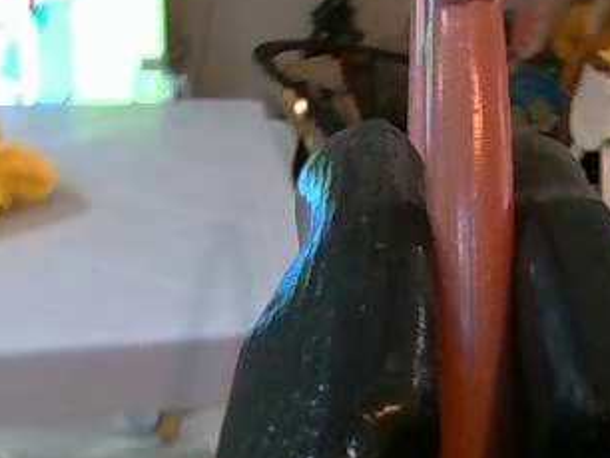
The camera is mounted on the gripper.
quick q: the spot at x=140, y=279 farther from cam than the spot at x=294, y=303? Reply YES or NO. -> YES
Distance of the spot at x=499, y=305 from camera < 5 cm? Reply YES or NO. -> NO
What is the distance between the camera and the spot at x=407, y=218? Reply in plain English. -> Estimated at 7.4 cm.
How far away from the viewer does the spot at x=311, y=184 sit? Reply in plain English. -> About 8.5 cm from the camera.
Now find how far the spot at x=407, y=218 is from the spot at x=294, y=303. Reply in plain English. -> About 1.4 cm apart.
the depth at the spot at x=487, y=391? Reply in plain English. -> It's roughly 6.7 cm from the lens.
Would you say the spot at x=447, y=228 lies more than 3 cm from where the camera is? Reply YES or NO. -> YES
